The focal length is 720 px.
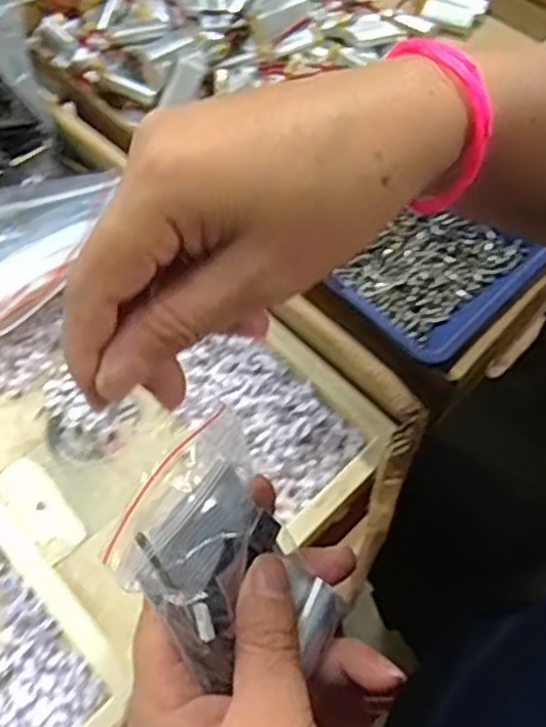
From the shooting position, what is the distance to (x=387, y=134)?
0.622 ft

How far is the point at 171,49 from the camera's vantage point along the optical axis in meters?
0.433

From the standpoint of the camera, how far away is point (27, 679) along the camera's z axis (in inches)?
11.77

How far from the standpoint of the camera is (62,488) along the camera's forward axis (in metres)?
0.346

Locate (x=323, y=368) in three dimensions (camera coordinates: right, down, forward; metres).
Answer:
(0.024, 0.002, 0.361)

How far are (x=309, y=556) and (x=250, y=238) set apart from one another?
0.432 feet

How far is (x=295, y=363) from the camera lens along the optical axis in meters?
0.364

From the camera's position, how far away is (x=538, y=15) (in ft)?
1.780

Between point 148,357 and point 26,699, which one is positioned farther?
point 26,699

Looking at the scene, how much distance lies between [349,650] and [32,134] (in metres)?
0.301

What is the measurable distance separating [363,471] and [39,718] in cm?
16.8

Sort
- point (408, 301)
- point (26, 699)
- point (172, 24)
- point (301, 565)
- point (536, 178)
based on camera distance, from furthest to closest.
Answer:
point (172, 24) → point (408, 301) → point (26, 699) → point (301, 565) → point (536, 178)

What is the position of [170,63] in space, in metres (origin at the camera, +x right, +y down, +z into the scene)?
(-0.066, -0.196, 0.446)

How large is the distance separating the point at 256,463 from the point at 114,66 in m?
0.274

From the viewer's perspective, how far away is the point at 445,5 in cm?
51.7

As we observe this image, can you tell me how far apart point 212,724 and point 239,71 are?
0.382 meters

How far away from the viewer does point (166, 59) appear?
0.445 m

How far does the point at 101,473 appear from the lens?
1.151ft

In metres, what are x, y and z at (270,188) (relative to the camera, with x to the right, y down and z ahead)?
(-0.001, -0.045, 0.181)

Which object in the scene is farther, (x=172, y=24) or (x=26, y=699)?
(x=172, y=24)

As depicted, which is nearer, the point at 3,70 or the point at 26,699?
the point at 26,699

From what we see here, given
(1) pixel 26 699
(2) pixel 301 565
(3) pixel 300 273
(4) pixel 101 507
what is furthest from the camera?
(4) pixel 101 507
